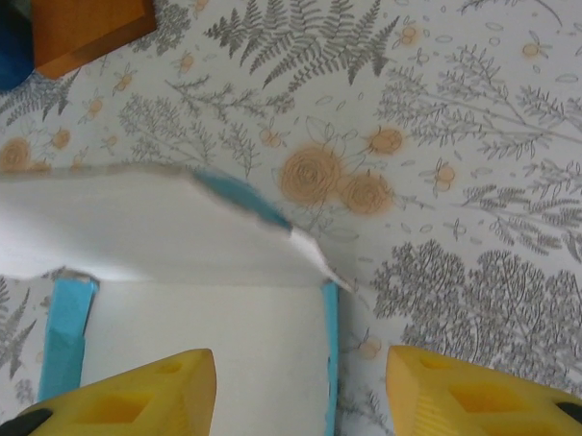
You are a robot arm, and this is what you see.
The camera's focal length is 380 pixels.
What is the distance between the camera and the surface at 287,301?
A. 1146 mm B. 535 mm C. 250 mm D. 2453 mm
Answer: C.
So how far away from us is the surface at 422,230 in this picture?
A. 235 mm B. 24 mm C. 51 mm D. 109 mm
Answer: A.
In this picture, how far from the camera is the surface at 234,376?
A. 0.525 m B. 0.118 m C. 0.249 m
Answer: C.
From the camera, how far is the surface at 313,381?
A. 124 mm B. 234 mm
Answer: B.
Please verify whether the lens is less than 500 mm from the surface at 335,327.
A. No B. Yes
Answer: B.
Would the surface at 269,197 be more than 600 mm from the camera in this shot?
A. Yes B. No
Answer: B.
